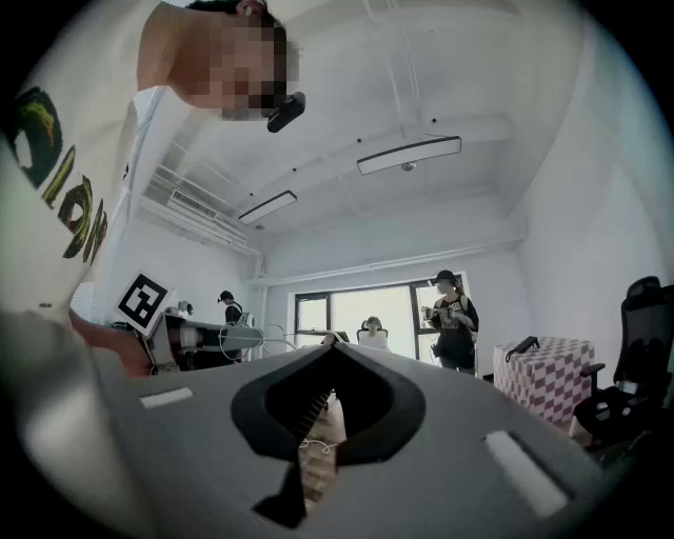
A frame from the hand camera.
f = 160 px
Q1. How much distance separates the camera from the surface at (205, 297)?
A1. Approx. 9ft

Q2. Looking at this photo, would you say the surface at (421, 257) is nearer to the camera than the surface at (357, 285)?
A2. Yes

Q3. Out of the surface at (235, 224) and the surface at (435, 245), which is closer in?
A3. The surface at (435, 245)

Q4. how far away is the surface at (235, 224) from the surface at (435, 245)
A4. Approx. 14ft

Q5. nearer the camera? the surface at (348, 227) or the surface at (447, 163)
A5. The surface at (447, 163)

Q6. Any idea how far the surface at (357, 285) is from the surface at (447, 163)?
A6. Approx. 9ft

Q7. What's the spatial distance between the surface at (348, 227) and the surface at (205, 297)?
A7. Approx. 11ft

